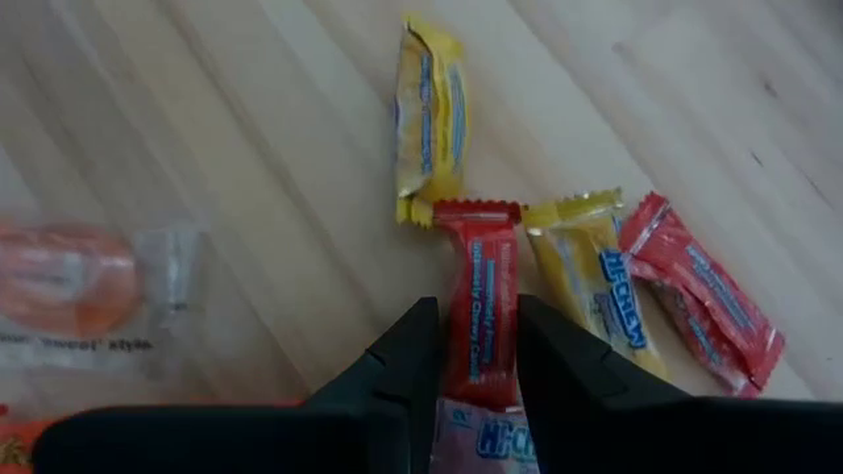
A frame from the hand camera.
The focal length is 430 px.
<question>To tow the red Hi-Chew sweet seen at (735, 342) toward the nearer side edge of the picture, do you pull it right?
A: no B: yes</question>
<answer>B</answer>
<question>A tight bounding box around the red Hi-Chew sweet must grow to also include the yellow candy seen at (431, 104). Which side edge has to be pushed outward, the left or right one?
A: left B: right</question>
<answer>A</answer>
